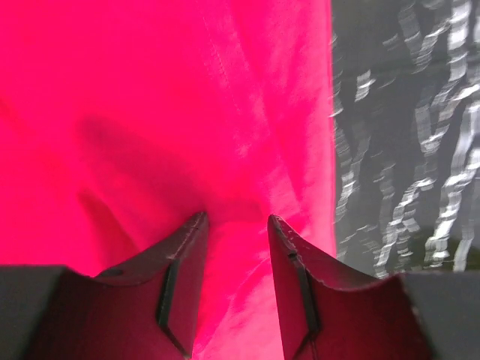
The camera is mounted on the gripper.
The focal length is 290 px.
Left or right of the gripper: the crimson cloth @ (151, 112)? -> Left.
What is the depth value of the crimson cloth? Use inches. -> 5.3 in.
